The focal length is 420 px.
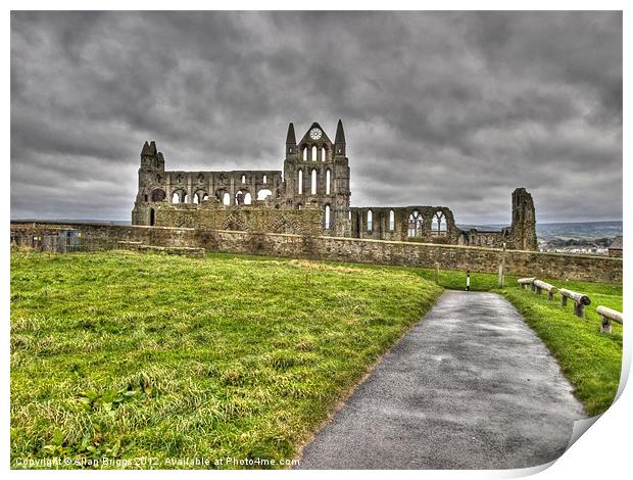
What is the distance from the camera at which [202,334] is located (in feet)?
21.5

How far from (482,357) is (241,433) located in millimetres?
4284

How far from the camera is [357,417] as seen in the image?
4.40 meters

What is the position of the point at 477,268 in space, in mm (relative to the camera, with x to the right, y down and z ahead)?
(7802, 1362, 20172)

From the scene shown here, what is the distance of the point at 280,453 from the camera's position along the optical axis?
146 inches

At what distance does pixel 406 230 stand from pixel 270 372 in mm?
49131

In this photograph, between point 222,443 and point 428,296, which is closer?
point 222,443

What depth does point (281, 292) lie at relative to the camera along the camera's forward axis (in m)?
10.5

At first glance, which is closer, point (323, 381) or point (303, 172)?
point (323, 381)

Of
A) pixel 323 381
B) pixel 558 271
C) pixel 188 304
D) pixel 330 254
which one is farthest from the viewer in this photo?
pixel 330 254

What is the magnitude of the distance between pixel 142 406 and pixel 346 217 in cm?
5732

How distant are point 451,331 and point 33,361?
716 cm

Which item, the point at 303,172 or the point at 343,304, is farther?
the point at 303,172

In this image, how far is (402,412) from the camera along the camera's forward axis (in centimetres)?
451

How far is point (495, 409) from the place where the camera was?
4.64 metres

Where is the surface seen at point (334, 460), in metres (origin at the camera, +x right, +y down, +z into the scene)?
(0.16, 1.94, 3.67)

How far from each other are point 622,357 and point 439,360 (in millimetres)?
2416

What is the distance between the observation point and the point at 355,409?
4.61 meters

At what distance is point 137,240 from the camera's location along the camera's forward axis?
2386cm

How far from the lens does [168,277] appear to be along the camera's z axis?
37.4 ft

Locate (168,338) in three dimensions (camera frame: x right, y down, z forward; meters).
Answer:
(-2.23, 1.49, 6.29)

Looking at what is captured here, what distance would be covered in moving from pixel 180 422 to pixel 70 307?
4.84 meters

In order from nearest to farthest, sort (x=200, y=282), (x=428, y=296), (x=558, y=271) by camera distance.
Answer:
1. (x=200, y=282)
2. (x=428, y=296)
3. (x=558, y=271)
